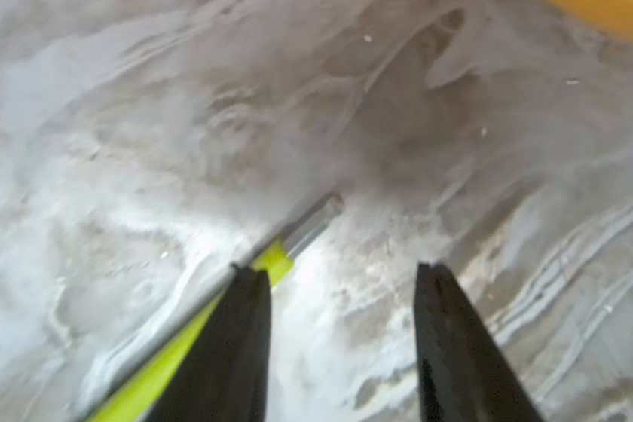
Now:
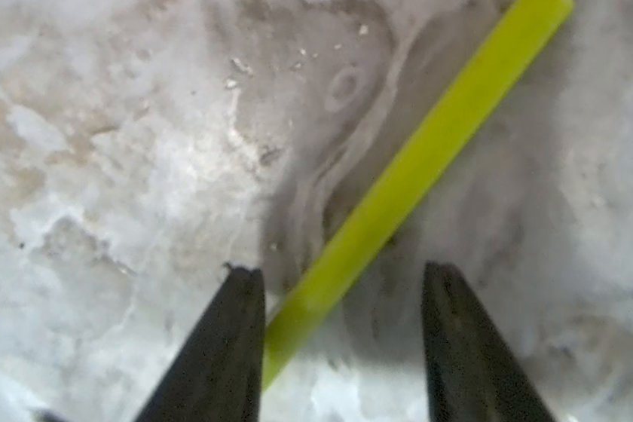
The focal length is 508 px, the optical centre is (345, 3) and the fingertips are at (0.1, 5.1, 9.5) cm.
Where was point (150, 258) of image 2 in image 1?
out of view
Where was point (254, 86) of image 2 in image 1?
[77, 283]
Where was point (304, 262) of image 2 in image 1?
[87, 418]
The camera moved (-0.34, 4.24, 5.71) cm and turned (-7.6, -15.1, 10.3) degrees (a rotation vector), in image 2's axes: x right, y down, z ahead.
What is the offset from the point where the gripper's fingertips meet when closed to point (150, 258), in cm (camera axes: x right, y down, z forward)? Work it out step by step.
In image 1: out of view, so can't triangulate
Depth by eye ≈ 10.5 cm
Right of the camera ≈ -4.0 cm
Down from the camera ≈ 4.9 cm
Offset = (right, down, depth) − fingertips = (-4.0, 4.9, 10.5) − (0.1, 5.1, 9.5) = (-4.1, -0.2, 1.0) cm
Between the fingers? maybe
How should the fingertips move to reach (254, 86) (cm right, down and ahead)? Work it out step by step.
In image 1: (77, 283)
Lens distortion: small, but non-square pixels can throw off triangulation
Depth by eye ≈ 9.4 cm
Right of the camera = (x − centre x) × depth ÷ focal length = (254 − 345) × 9.4 ÷ 508 = -1.7 cm
Down from the camera = (y − centre y) × depth ÷ focal length = (86 − 3) × 9.4 ÷ 508 = 1.5 cm
Offset = (right, down, depth) − fingertips = (-1.7, 1.5, 9.4) − (0.1, 5.1, 9.5) = (-1.8, -3.6, -0.1) cm
Between the fingers? no
